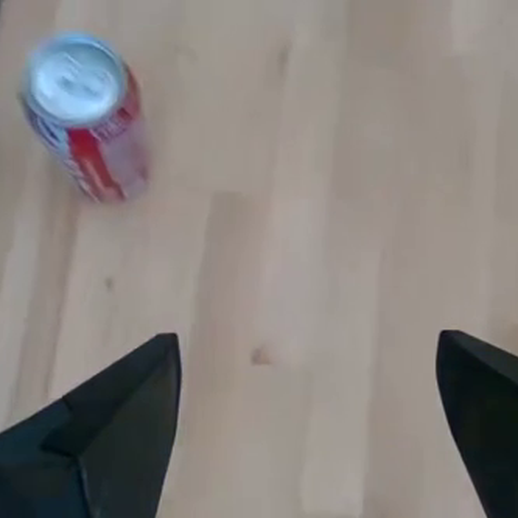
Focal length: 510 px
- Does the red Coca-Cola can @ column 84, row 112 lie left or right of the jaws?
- left
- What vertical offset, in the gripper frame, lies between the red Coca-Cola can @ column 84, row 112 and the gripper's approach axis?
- up by 4.5 cm
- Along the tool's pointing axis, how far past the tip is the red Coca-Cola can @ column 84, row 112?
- 19.0 cm
